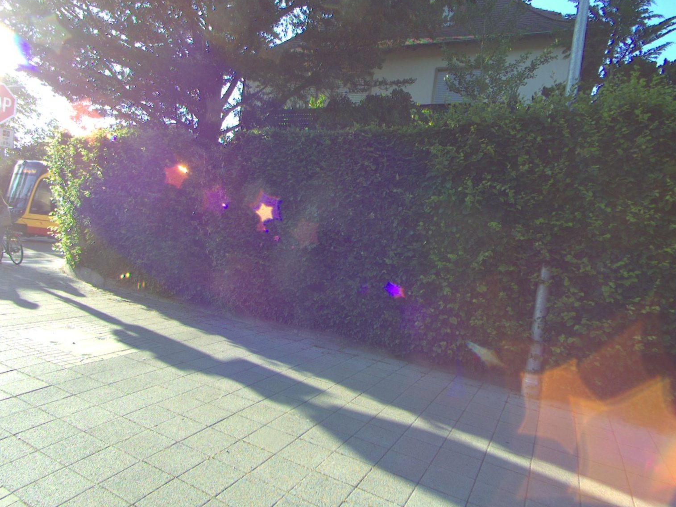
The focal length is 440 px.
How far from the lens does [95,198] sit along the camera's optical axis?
787 centimetres

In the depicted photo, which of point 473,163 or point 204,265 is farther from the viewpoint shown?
point 204,265

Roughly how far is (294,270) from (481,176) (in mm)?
2778

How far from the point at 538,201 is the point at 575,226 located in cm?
43

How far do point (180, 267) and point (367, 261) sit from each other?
3.45 metres

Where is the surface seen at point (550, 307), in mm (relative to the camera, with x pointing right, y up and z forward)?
(2226, -551, 4783)

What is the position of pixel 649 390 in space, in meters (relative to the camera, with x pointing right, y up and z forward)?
(3.09, -1.32, 4.58)

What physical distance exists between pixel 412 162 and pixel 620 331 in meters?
2.80

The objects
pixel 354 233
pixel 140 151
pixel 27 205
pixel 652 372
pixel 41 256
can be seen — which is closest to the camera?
pixel 652 372

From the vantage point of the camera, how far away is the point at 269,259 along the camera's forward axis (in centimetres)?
637

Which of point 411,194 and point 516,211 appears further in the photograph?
point 411,194

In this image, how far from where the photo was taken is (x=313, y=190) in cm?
601

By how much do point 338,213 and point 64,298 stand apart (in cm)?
481

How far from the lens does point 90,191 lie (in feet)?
26.4

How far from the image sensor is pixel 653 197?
14.5 ft

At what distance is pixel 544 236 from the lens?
4.88 meters

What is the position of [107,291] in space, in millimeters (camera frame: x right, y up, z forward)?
(-4385, -692, 8084)

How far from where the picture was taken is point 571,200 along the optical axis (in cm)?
479

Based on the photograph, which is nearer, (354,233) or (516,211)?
(516,211)

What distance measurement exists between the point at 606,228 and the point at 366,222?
8.40ft

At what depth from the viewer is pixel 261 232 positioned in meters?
6.42

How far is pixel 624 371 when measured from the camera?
4601 mm

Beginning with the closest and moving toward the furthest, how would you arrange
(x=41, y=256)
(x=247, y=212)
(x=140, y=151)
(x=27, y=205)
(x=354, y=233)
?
1. (x=354, y=233)
2. (x=247, y=212)
3. (x=140, y=151)
4. (x=41, y=256)
5. (x=27, y=205)
